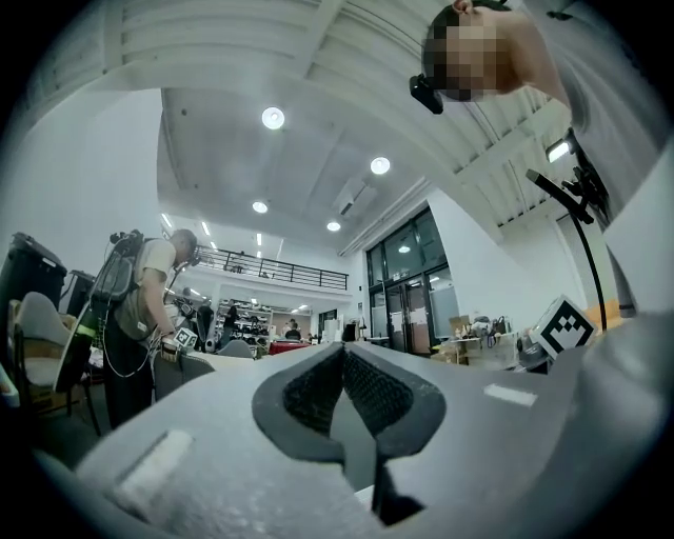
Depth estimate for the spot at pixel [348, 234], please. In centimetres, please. About 710.2 cm.
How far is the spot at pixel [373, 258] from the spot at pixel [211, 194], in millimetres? The distance is about 7141 mm.
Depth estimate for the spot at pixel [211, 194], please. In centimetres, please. Its depth is about 486.7 cm.
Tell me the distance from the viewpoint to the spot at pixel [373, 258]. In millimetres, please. Roughly 6697 mm from the viewpoint.
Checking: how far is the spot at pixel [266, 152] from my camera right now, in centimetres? 396.1 cm from the camera.
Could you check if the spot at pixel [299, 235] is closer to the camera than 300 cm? No.
